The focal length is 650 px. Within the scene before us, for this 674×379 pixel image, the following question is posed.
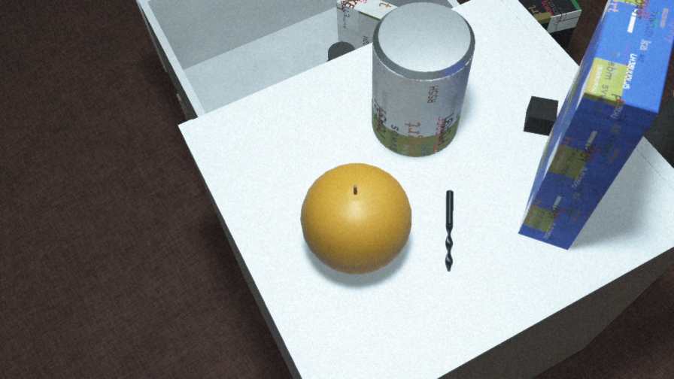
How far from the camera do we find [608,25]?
1.237 feet

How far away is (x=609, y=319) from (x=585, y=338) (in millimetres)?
46

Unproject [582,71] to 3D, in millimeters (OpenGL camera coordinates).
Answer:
(156, 75, -417)

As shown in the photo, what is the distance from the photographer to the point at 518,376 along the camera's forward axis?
709 mm

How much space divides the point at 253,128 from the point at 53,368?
47.5 centimetres

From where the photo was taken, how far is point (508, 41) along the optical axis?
0.608m

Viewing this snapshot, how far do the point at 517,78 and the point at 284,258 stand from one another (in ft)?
0.869

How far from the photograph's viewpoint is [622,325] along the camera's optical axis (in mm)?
827

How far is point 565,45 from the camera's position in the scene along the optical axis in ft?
2.927

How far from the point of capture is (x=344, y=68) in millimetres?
600

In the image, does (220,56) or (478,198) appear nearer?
(478,198)

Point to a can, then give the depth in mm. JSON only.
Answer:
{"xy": [420, 77], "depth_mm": 456}

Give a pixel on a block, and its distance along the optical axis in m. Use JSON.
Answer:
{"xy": [541, 116], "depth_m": 0.538}

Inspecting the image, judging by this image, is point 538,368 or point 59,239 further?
point 59,239

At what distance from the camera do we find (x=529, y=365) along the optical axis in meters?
0.676

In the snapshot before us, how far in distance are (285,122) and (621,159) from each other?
0.935 feet

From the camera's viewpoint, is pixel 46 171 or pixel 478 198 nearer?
pixel 478 198

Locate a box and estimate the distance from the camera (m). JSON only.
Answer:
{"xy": [601, 117], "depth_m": 0.367}

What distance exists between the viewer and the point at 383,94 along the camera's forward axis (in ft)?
1.620

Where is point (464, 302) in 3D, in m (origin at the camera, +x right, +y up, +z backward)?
(0.095, -0.084, -0.486)
